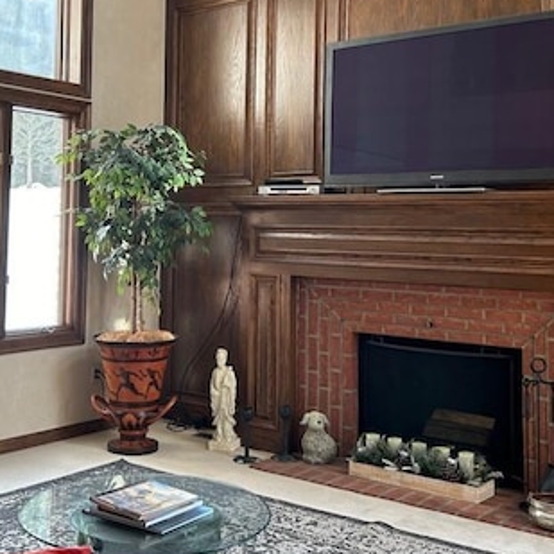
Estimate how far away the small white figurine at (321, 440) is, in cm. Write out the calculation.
Opposite edges: (318, 410), (318, 464)
Physical size ~ 28.2 cm
Size in the image = 464 - 410 = 54 px
Focal length ~ 860 px
Distance from the camera = focal length * physical size / size in the image = 860 * 28.2 / 54 = 449.1 cm
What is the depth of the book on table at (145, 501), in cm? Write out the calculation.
Opposite edges: (91, 501), (199, 498)
Physical size ~ 28.9 cm
Size in the image = sqrt((199 - 91)**2 + (501 - 498)**2) = 108 px
Distance from the camera = focal length * physical size / size in the image = 860 * 28.9 / 108 = 230.1 cm
